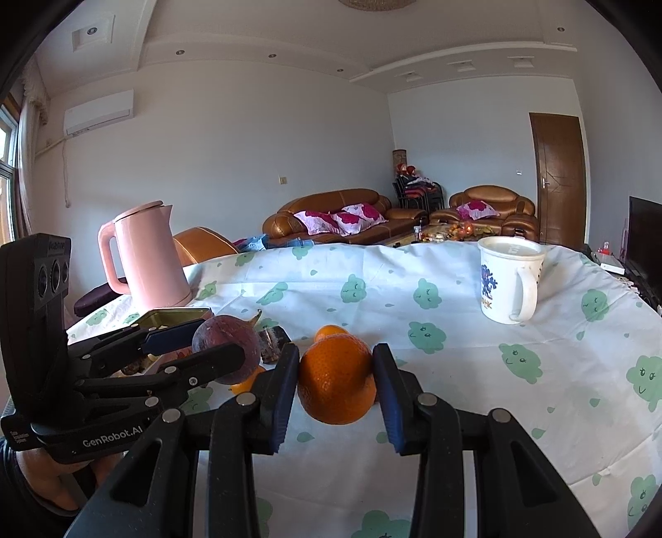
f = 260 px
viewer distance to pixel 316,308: 0.39 m
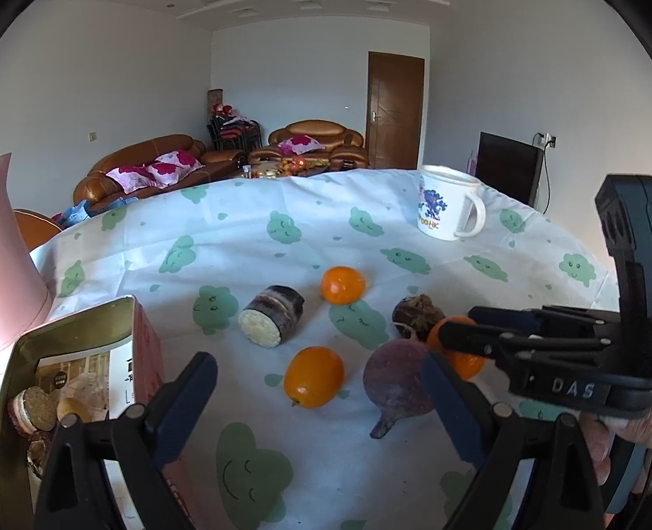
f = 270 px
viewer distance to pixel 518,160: 1.16 m
